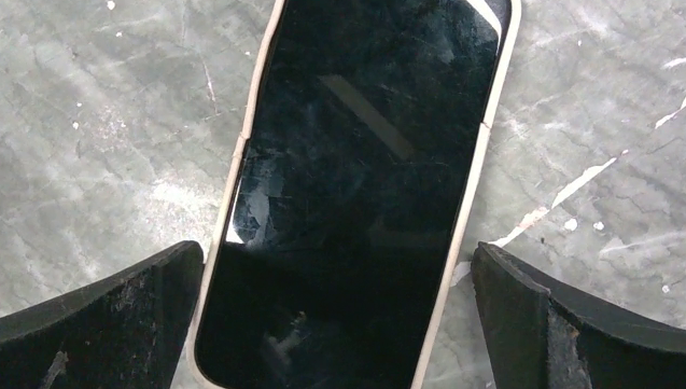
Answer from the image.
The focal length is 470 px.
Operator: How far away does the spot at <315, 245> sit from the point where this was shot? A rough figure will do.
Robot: 150 mm
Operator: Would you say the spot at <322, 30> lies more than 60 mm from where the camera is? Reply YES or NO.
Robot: YES
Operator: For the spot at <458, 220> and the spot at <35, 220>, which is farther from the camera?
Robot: the spot at <35, 220>
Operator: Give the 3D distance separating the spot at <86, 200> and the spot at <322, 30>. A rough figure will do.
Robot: 102 mm
